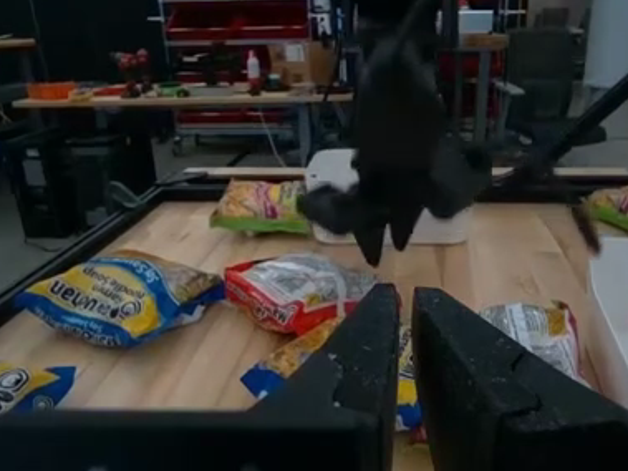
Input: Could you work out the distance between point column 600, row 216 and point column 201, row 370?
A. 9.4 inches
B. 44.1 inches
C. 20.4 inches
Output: C.
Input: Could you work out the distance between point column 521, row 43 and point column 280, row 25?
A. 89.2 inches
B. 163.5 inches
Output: A.
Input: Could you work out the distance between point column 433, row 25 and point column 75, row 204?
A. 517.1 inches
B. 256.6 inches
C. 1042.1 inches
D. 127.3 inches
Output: D.
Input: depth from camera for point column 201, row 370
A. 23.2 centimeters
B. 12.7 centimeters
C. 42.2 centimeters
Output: C.
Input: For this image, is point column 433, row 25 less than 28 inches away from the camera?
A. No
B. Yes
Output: B.
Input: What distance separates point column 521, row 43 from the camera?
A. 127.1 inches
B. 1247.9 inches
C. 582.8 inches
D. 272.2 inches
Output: A.
